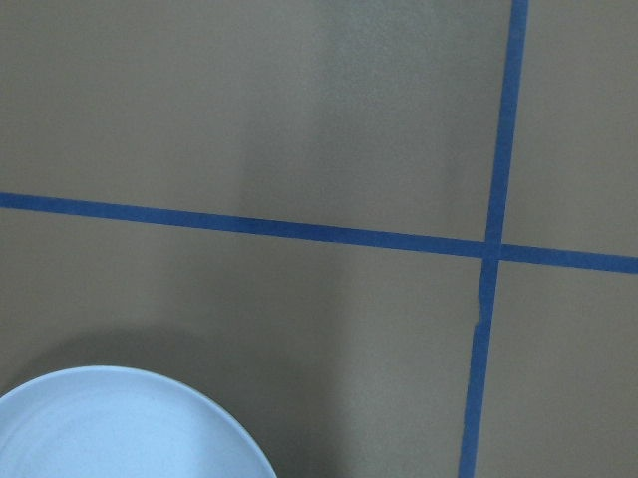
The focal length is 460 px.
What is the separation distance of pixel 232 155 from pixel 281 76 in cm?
5.8

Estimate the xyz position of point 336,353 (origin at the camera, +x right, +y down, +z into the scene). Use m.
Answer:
(0.010, 0.072, 0.286)

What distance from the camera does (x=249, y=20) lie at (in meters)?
0.287

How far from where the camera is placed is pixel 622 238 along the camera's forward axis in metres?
0.272

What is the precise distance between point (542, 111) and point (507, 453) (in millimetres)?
208

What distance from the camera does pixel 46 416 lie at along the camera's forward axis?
28.7cm

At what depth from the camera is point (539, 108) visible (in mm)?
274

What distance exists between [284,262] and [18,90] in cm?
20.7

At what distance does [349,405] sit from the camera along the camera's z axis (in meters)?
0.286

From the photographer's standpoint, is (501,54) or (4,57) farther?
(4,57)

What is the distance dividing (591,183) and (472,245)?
7.9 cm

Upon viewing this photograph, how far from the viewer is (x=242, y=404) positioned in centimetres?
29.1

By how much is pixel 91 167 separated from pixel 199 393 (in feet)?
0.520

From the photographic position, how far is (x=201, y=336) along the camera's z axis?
29.2cm

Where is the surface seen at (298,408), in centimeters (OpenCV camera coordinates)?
(-1.4, 10.7, 28.8)

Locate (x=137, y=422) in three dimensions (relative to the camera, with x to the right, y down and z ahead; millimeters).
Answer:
(-115, 116, 289)

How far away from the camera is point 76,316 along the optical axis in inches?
11.73

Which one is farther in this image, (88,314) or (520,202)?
(88,314)

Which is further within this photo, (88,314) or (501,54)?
(88,314)

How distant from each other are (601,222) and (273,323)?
0.206 meters

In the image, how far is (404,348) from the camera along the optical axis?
0.927 feet
